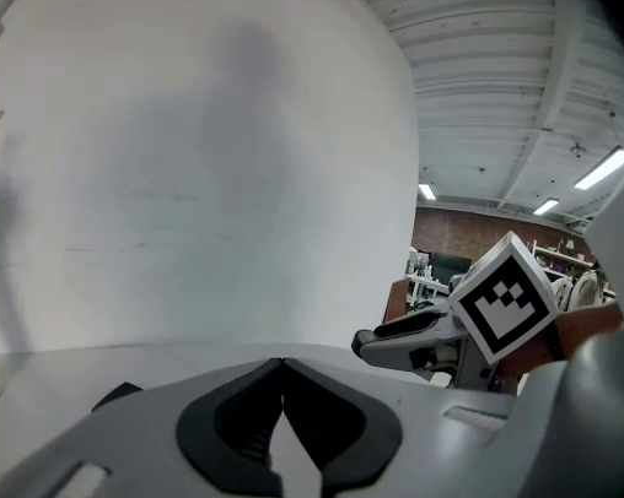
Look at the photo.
- Okay, pixel (421,245) versus pixel (231,226): which one's closer to the camera?
- Pixel (231,226)
- How far is pixel (430,272) from where the picture was taken?
- 2.77 metres
- Of pixel (332,142) and pixel (426,207), which has the smaller depth?
- Pixel (332,142)
- What's the camera's distance to pixel (263,239)?
- 0.41 metres
- What's the distance from my viewpoint to pixel (410,296)?
- 3.01 metres
- How far is pixel (332,142) located from pixel (263,239)?
- 0.37 metres
- How far would I have to move to get from pixel (426,207) to pixel (421,245) in a straight line?
- 0.92 metres
- How far is it from pixel (410,296) over to pixel (430,272)?
- 0.53 metres
